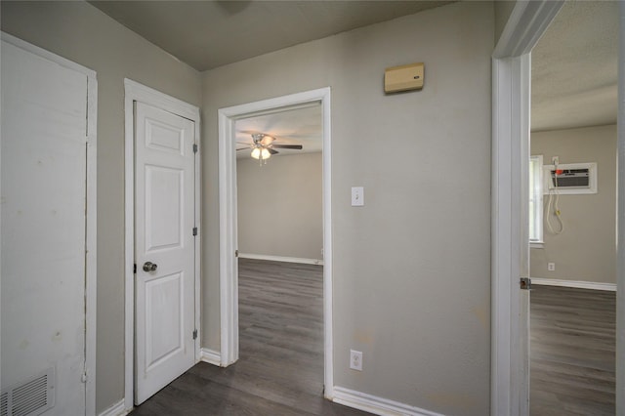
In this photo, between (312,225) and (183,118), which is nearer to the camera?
(183,118)

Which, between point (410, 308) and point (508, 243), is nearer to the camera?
point (508, 243)

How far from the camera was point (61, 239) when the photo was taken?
1.41 metres

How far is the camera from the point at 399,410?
1665 mm

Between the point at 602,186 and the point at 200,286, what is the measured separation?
5695 mm

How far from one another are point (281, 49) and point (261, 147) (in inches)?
103

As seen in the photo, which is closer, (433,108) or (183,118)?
(433,108)

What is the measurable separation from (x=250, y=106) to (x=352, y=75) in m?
0.82

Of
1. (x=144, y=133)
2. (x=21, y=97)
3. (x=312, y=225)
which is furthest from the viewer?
(x=312, y=225)

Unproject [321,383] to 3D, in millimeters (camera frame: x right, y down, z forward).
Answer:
(70, 1318, 2004)

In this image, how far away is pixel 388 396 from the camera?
170 cm

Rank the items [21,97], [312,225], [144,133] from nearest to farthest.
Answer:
[21,97], [144,133], [312,225]

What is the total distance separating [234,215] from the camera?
7.58ft

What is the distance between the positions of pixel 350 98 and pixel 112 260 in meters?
1.86

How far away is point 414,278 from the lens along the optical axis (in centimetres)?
166

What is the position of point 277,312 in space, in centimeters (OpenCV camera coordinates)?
(-44, 132, 336)

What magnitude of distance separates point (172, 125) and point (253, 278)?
3502 millimetres

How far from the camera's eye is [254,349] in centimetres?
249

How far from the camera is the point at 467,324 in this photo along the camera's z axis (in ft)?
5.06

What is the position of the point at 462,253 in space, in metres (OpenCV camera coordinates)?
(0.87, 0.26, 1.55)

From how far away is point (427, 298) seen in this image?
1627mm

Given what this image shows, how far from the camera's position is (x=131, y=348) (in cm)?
175

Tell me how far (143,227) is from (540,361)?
339 centimetres
